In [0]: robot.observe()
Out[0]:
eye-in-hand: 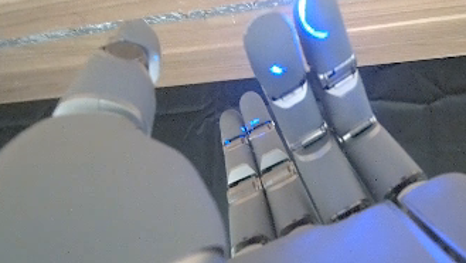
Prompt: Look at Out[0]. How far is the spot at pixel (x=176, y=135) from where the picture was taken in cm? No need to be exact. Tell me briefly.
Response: That's 66 centimeters.

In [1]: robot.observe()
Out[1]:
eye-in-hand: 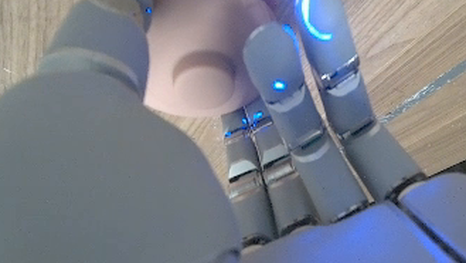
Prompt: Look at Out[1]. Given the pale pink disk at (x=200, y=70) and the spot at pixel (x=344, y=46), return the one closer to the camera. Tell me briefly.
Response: the spot at pixel (x=344, y=46)

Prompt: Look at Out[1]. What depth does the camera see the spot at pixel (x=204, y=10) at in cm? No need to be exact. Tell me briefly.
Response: The camera is 13 centimeters from the spot at pixel (x=204, y=10).

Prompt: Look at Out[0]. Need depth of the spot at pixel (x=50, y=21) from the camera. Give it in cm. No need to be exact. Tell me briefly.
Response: That's 40 centimeters.

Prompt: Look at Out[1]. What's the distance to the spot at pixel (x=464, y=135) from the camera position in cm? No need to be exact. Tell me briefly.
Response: About 38 centimeters.

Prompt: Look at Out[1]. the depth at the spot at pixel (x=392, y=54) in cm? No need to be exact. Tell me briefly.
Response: About 25 centimeters.

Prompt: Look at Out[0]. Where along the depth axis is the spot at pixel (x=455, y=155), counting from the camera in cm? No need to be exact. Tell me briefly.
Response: Approximately 47 centimeters.

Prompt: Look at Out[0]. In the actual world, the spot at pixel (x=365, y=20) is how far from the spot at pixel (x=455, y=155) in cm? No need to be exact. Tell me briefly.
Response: Looks like 28 centimeters.

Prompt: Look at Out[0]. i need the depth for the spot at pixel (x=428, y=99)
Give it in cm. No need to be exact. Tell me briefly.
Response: Depth: 50 centimeters.

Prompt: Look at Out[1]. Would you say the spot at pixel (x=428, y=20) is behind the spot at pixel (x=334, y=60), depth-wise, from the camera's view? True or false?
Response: true

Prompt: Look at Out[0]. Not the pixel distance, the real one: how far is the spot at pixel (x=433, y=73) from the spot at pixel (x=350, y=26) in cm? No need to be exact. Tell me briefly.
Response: About 23 centimeters, straight-line.

